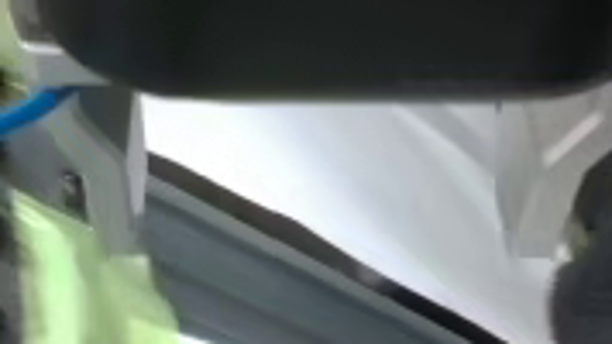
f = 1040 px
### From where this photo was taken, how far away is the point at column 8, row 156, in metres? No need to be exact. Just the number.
0.30

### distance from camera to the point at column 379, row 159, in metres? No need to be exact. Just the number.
0.52

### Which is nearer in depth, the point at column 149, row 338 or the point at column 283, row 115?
point at column 149, row 338

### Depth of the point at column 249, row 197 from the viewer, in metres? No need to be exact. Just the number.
0.39

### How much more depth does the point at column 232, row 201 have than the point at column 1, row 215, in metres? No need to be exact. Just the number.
0.11

